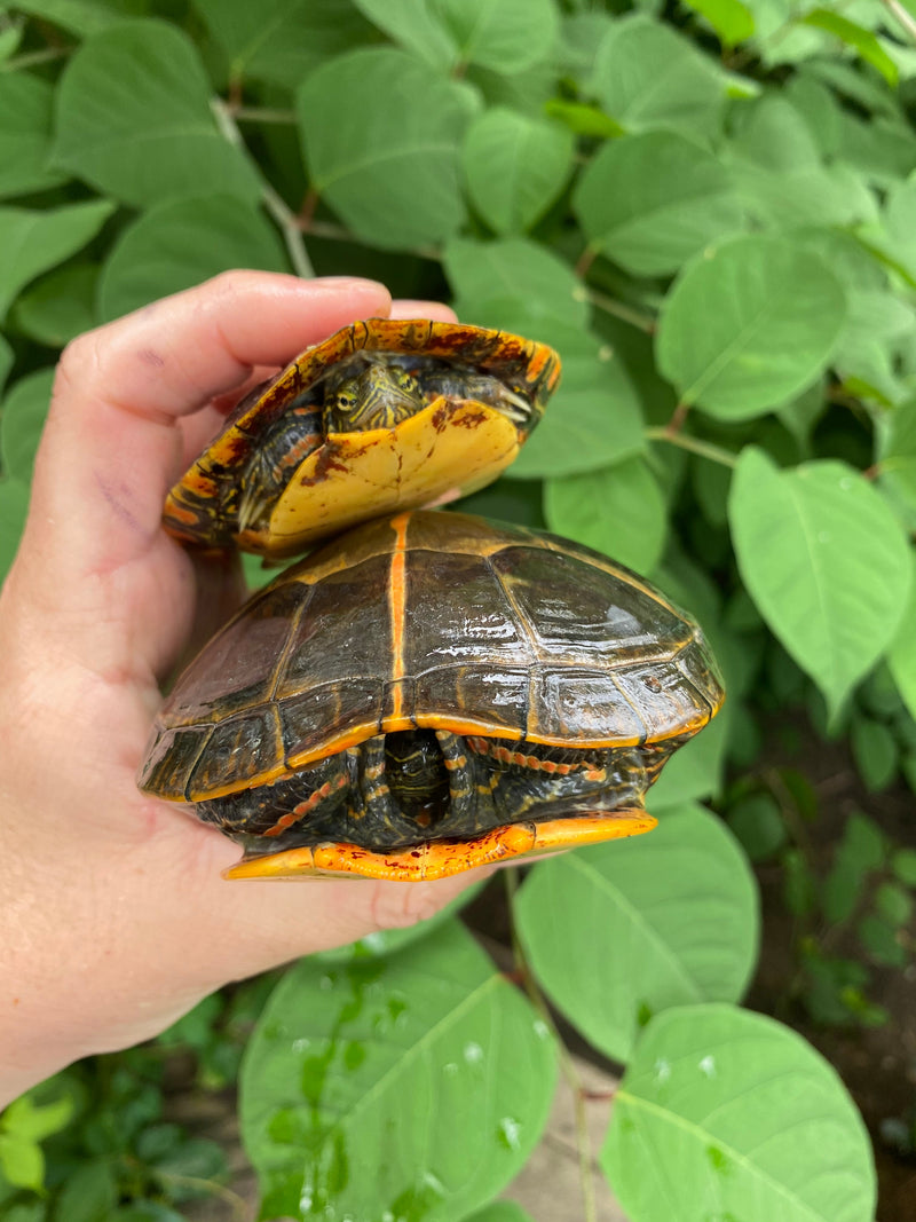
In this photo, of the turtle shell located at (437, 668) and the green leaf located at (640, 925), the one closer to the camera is the turtle shell.
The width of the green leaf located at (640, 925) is 0.06 meters.
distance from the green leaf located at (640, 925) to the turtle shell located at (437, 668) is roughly 0.14 meters
